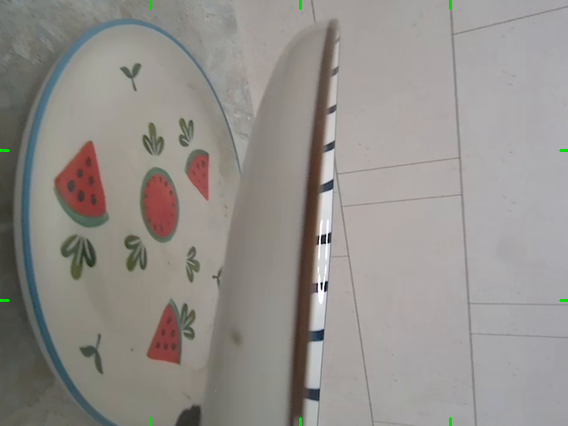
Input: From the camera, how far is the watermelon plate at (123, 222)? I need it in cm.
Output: The distance between the lens and the watermelon plate at (123, 222) is 19.2 cm.
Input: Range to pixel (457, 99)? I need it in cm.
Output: The camera is separated from pixel (457, 99) by 42.4 cm.
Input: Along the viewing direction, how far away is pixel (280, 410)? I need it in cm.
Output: From where the picture was taken, pixel (280, 410) is about 4.9 cm away.
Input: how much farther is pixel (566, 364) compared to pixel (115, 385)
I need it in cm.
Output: The depth gap between pixel (115, 385) and the farther pixel (566, 364) is 32.1 cm.
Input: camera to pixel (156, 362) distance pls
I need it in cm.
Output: The camera is separated from pixel (156, 362) by 21.0 cm.
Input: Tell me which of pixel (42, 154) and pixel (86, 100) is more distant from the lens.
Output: Of pixel (42, 154) and pixel (86, 100), the one farther from the camera is pixel (86, 100).
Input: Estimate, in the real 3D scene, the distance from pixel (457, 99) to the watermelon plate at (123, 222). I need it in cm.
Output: The direct distance between pixel (457, 99) and the watermelon plate at (123, 222) works out to 35.6 cm.
